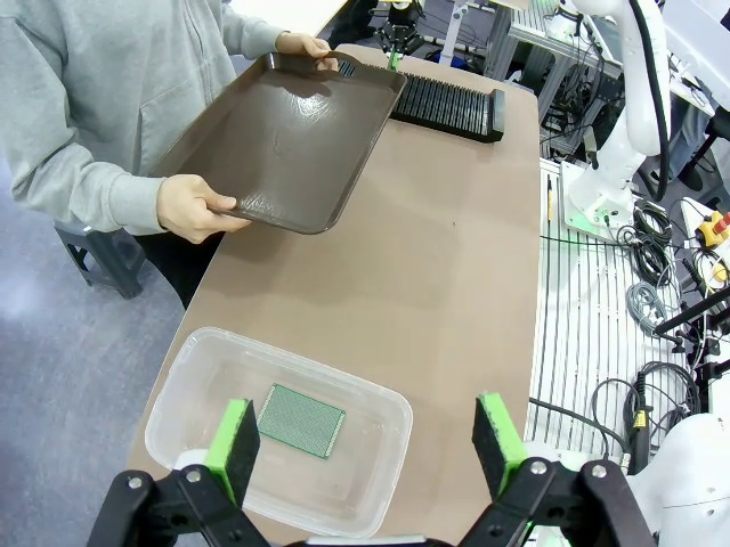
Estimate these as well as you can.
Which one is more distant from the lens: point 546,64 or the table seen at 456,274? It would be point 546,64.
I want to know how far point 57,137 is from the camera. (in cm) 43.1 cm, roughly.
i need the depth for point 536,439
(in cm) It's 72.1 cm away.
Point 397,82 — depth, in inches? Looks like 25.7 in.
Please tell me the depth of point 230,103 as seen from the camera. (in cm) It's about 65.1 cm away.
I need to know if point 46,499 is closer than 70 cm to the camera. No.
